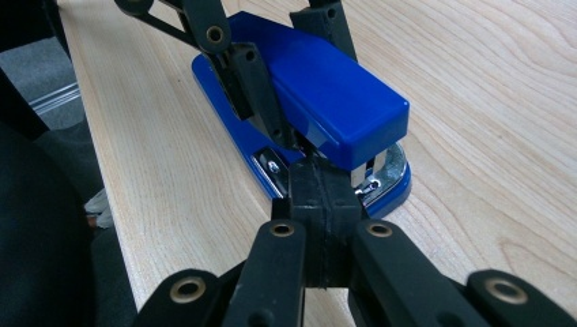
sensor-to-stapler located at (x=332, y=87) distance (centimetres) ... 8.5
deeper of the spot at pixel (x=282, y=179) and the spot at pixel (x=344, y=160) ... spot at pixel (x=282, y=179)
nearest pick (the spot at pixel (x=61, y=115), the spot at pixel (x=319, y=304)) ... spot at pixel (x=319, y=304)
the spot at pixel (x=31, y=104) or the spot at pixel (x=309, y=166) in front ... spot at pixel (x=309, y=166)
